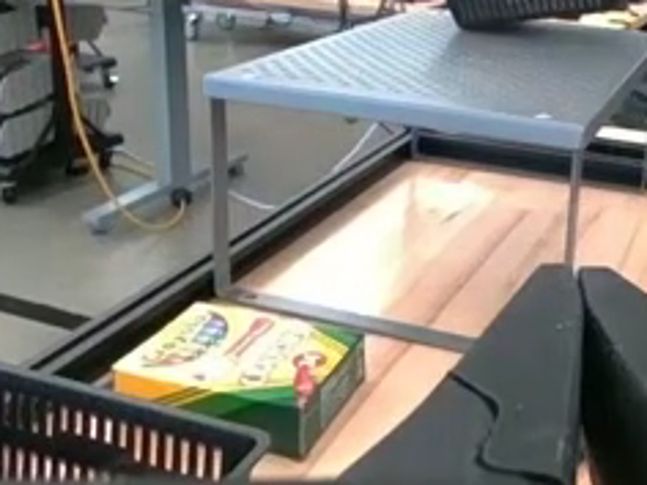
Prompt: Is the point at column 209, row 26 located more distant from the camera compared to the point at column 67, row 173?
Response: Yes.

Prompt: The point at column 631, row 311: less than 0.07 m from camera?
Response: No.

Prompt: Tell me if the point at column 34, row 332 is beyond 1 m from the camera.
Response: Yes.

Prompt: From the camera, how far is the point at column 78, row 275?
Response: 2.46 m.

